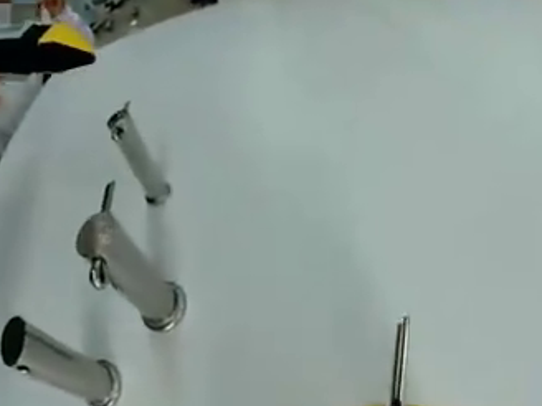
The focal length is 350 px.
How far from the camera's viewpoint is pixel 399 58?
0.286 metres

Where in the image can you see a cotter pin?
(400, 360)

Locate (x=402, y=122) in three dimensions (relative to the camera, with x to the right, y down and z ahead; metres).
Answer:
(0.086, -0.057, 0.223)

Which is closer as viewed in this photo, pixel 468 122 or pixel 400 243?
pixel 400 243

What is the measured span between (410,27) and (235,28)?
0.660ft

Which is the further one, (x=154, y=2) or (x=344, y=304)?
(x=154, y=2)

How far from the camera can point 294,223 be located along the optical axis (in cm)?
18.4

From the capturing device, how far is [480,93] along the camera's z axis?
24.0cm

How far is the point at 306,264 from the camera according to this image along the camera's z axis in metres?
0.166

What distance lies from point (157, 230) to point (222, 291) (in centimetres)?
6.1

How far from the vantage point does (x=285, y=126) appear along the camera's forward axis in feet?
0.784

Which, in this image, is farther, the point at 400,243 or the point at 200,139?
the point at 200,139

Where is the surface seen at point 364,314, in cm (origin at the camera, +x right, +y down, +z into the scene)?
(4.0, 4.9, 14.4)

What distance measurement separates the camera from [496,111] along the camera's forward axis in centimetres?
22.3

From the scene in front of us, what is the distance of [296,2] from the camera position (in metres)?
0.427

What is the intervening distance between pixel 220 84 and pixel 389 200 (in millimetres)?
189

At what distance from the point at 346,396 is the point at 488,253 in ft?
0.331

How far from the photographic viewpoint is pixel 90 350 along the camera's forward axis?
0.523ft
